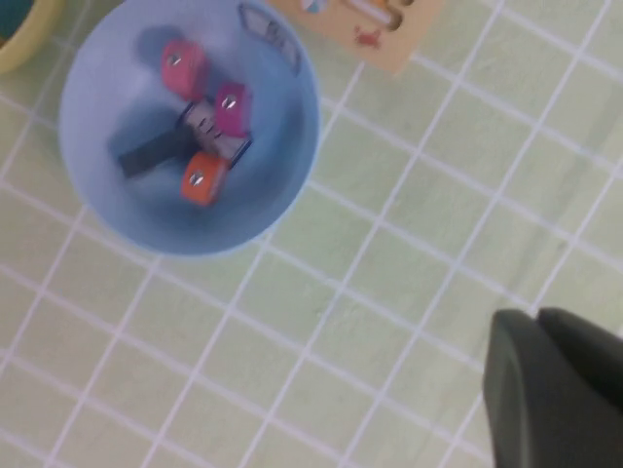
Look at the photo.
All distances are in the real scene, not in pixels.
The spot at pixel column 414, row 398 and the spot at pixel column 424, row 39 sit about 7.5 inches from each other.
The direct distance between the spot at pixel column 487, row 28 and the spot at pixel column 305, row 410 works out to 8.8 inches.
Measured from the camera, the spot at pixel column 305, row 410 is 12.8 inches away.
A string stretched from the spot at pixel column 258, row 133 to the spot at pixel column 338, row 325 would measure 4.5 inches.
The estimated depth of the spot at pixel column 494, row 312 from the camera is 12.4 inches.
